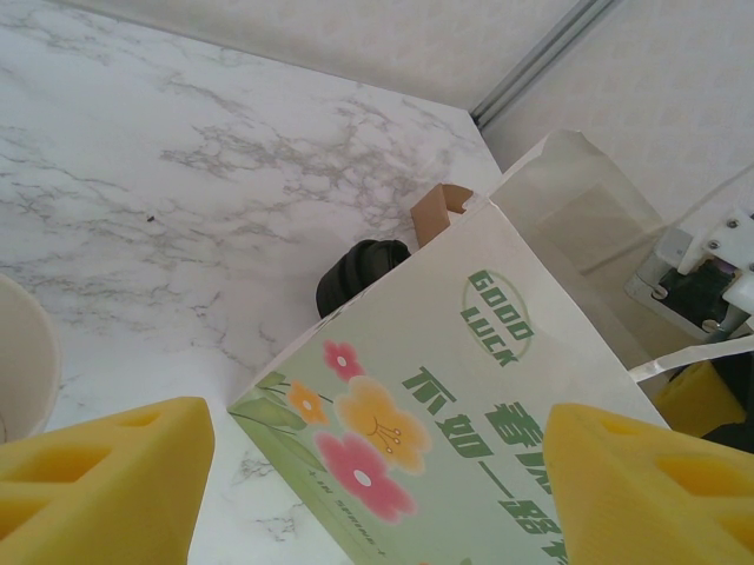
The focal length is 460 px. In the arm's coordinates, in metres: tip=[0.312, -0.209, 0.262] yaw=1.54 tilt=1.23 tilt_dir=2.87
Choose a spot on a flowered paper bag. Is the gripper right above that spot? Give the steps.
Flowered paper bag: pixel (471, 412)
Spot straight below the gripper: (134, 544)
Offset right in the image: about 0.081 m
Offset up in the image: about 0.038 m
Image right, in the arm's axes = (cos(yaw), sin(yaw)) = (cos(1.54), sin(1.54)) = (0.031, 1.000)
Image up, in the arm's axes = (-sin(yaw), cos(yaw)) = (-1.000, 0.031)
Move = offset right * image right + offset up * image up = 0.081 * (0.031, 1.000) + 0.038 * (-1.000, 0.031) = (-0.035, 0.082) m
Target = tip + move = (0.312, -0.209) + (-0.035, 0.082) = (0.277, -0.127) m
Length of the move = sqrt((-0.035)^2 + 0.082^2) = 0.089 m
Lined up (within 0.02 m)? 0.089 >= 0.02, so no
